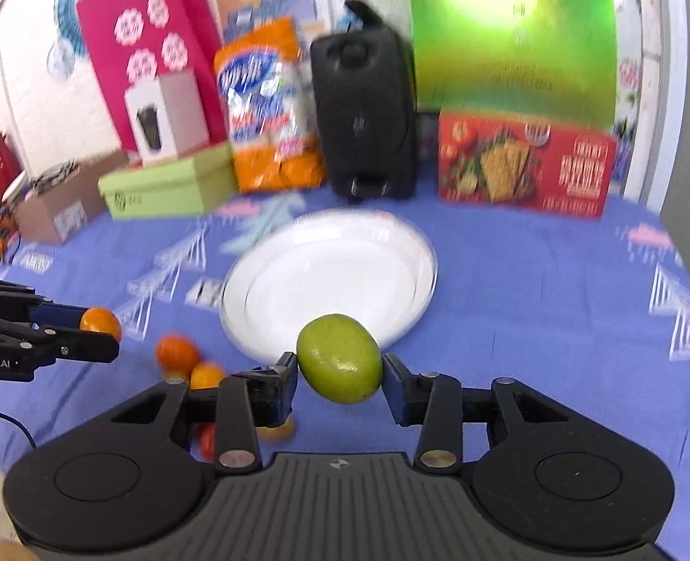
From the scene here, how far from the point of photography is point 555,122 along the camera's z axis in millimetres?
326

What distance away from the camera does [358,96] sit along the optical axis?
360 mm

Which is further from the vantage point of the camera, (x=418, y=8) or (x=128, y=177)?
(x=128, y=177)

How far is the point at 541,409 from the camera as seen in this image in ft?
0.237

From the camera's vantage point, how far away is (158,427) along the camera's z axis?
61 mm

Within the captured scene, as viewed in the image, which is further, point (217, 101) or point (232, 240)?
point (217, 101)

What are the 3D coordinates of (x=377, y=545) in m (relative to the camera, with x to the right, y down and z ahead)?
(0.005, 0.037, 0.038)

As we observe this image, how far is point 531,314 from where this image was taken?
26.7cm

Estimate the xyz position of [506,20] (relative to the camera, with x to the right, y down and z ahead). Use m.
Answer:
(0.193, -0.306, 0.287)

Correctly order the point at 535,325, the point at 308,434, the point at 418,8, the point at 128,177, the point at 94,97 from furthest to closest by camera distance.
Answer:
the point at 94,97, the point at 128,177, the point at 418,8, the point at 535,325, the point at 308,434

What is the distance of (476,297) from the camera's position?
29.4cm

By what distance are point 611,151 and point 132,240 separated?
0.690 m

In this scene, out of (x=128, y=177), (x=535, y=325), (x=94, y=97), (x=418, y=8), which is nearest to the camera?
(x=535, y=325)

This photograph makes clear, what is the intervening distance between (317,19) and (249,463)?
54.6cm

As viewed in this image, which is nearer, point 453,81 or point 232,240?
point 453,81

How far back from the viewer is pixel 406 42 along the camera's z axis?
0.328 metres

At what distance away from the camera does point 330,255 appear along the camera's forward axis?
36.6 centimetres

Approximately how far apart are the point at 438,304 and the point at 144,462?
0.275 meters

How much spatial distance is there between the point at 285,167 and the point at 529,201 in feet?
1.112

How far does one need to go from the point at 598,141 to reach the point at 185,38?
615 mm

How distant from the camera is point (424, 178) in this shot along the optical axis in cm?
46.8

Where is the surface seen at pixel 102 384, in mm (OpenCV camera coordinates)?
(-233, 102, 261)

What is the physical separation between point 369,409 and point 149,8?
69.5cm
